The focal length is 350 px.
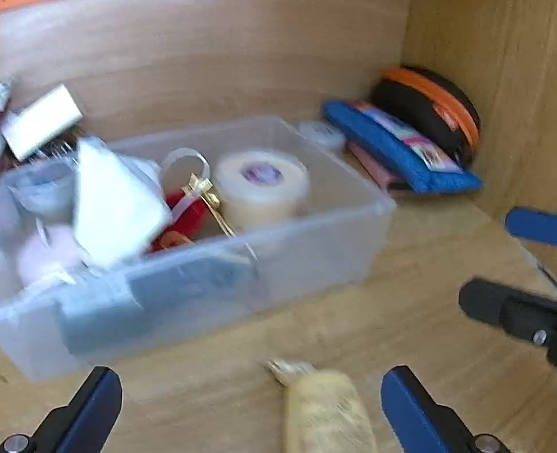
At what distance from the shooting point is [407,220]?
0.36 metres

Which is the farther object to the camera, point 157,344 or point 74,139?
point 74,139

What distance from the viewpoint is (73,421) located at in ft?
0.22

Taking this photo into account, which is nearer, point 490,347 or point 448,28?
point 490,347

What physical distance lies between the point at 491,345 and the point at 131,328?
0.856ft

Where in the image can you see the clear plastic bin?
[194, 271]

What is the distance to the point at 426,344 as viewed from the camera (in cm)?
22.9

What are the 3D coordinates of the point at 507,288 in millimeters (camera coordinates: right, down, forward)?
(89, 20, 114)

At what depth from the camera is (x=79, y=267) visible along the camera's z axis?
20.5cm

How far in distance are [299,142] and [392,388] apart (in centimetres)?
23.8

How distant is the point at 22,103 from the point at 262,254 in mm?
307

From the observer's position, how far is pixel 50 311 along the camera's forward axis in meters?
0.14

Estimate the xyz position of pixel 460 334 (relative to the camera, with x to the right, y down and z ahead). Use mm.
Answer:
(143, 78, 240)

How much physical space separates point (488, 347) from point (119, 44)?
43.8 centimetres

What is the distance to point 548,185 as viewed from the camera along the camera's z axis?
0.31m

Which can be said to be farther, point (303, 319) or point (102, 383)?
point (303, 319)

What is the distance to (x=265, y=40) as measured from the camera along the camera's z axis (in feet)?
1.25

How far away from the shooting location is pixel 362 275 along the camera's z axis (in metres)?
0.27
